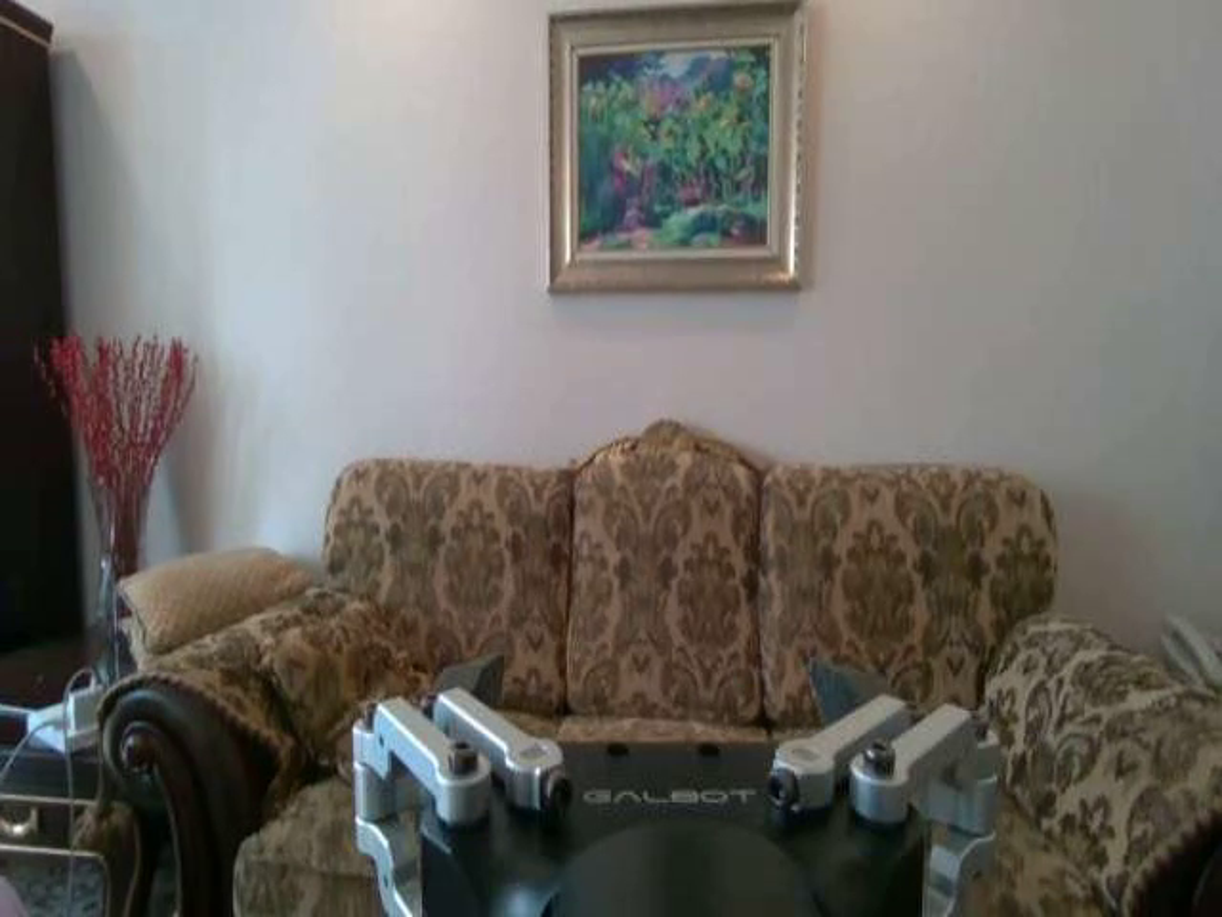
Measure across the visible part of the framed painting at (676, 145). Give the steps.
Physical size ≈ 80.6 cm
Edges: (551, 147), (807, 144)
Apparent size = √((807 − 551)² + (147 − 144)²) = 256 px
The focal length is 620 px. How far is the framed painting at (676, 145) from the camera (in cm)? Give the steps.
Depth = focal length × physical size ÷ apparent size = 620 × 80.6 ÷ 256 = 195.2 cm
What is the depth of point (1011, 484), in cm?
163.9
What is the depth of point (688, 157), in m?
1.97
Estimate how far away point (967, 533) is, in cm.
161.8
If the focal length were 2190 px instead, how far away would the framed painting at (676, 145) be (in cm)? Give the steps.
Depth = focal length × physical size ÷ apparent size = 2190 × 80.6 ÷ 256 = 689.5 cm
